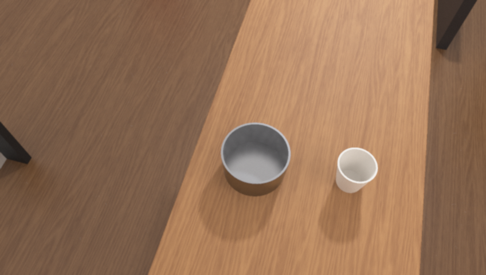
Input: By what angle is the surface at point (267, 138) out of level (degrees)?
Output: 86
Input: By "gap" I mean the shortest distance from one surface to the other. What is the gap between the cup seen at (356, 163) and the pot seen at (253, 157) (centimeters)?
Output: 10.0
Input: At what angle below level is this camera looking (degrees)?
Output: 59
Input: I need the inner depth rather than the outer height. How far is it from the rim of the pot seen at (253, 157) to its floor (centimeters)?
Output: 7.1
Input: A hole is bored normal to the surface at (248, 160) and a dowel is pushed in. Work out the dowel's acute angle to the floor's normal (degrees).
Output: 0
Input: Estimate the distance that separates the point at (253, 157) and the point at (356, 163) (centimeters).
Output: 23.4
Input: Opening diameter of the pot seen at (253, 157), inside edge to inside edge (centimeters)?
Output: 14.1
